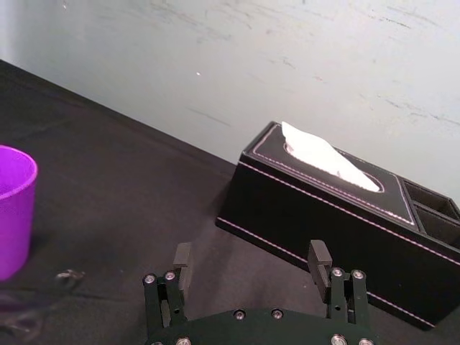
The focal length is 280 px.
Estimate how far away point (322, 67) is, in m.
0.573
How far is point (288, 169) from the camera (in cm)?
26.6
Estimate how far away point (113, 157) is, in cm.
36.3
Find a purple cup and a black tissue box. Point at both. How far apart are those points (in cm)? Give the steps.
Purple cup: at (13, 208), depth: about 16.8 cm
Black tissue box: at (327, 216), depth: about 26.2 cm
Offset in the image plane: about 22.0 cm
Depth offset = 26.2 - 16.8 = 9.4 cm
Total distance = sqrt(offset in the image plane^2 + depth offset^2) = sqrt(22.0^2 + 9.4^2) = 23.9 cm
